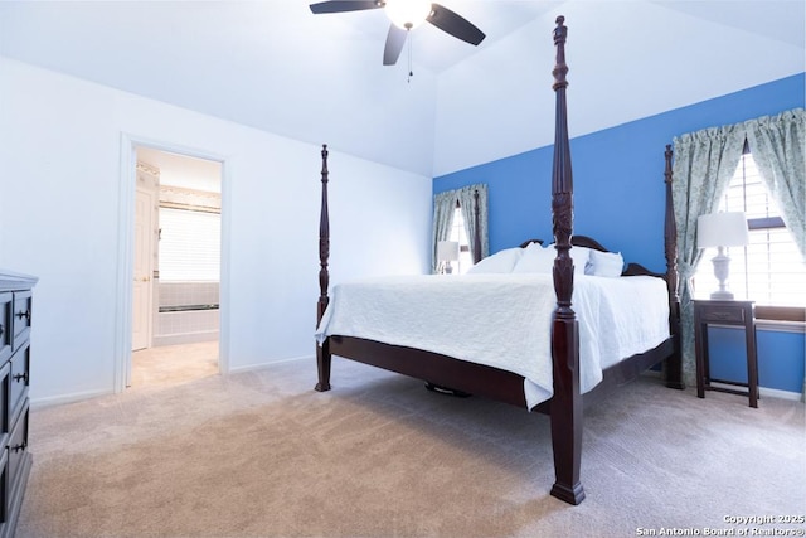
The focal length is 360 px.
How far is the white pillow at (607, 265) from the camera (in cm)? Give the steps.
Edges: (588, 264), (624, 264)
True size: about 32.2 cm
Size in the image = 624 - 588 = 36 px
Depth = focal length * true size / size in the image = 360 * 32.2 / 36 = 322.0 cm
